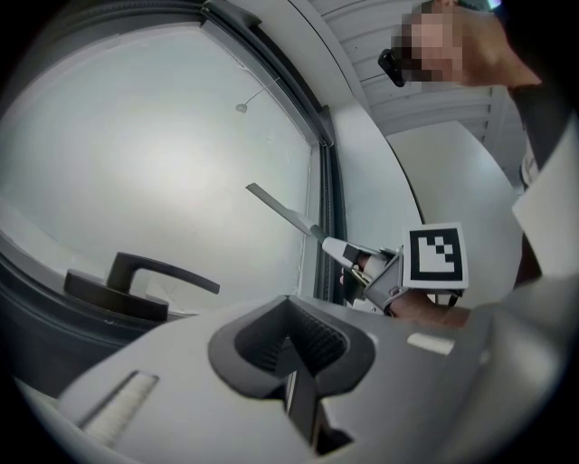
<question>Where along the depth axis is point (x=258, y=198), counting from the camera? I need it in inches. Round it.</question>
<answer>11 in</answer>
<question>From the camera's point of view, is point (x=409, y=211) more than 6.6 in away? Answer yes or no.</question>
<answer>yes</answer>
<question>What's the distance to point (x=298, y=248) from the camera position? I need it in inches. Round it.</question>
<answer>16 in</answer>
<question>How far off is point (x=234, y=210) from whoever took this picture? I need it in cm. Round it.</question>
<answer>24 cm</answer>
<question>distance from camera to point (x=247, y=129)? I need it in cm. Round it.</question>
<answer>29 cm</answer>
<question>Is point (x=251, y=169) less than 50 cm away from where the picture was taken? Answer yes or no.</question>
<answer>yes</answer>
